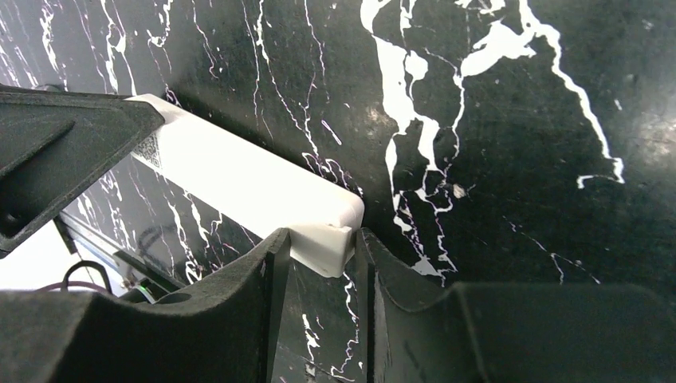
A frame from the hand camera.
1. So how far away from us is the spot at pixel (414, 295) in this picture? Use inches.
approx. 3.0 inches
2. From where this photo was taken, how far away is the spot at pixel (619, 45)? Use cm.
approx. 7.8 centimetres
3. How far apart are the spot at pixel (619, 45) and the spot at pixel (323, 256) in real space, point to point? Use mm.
approx. 114 millimetres
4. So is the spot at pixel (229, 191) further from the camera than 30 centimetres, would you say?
no
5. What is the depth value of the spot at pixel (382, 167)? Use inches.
approx. 5.2 inches
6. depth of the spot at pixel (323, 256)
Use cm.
approx. 14.5 centimetres
